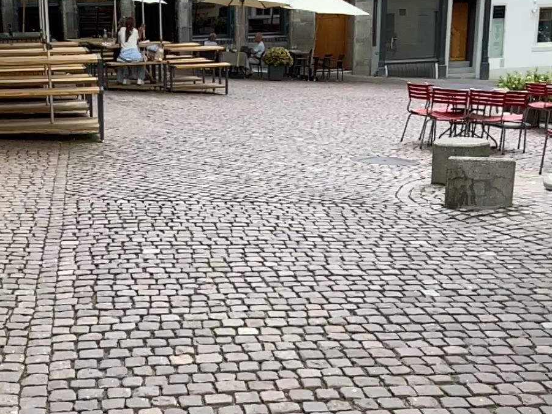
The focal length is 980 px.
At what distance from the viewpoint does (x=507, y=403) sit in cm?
369

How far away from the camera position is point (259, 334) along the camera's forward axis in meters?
4.39

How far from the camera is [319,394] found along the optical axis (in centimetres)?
373

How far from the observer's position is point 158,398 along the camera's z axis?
3640mm

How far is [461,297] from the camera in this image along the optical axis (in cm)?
504
